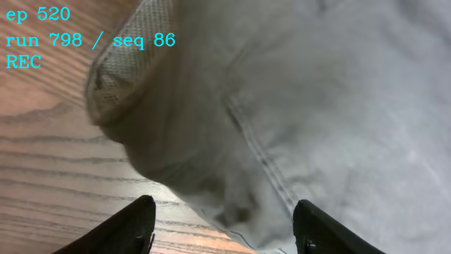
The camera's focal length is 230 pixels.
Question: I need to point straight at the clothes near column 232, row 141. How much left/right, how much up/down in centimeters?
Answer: Adjust 0.4 centimetres right and 1.5 centimetres up.

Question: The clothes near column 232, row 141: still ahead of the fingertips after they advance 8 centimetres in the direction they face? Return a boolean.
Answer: False

